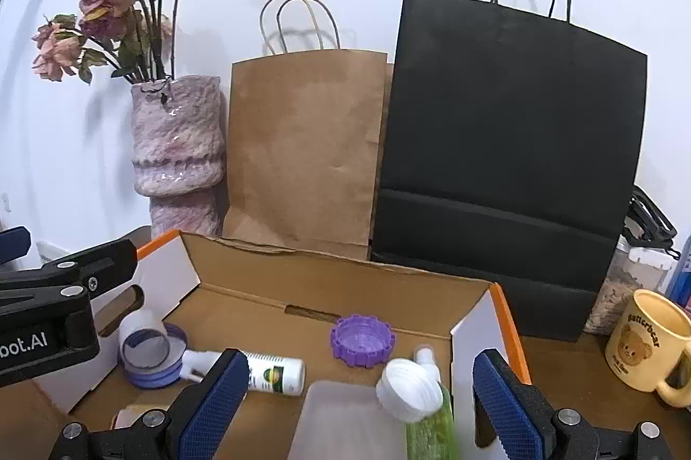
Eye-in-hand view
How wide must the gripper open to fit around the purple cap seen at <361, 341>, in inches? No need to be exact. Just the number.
2
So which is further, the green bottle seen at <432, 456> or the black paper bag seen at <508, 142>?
black paper bag
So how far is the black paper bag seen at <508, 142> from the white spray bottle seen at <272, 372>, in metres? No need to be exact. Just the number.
0.26
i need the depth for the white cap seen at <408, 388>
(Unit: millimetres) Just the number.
174
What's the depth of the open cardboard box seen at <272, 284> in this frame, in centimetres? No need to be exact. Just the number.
31
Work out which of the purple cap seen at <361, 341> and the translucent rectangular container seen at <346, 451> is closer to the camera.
translucent rectangular container
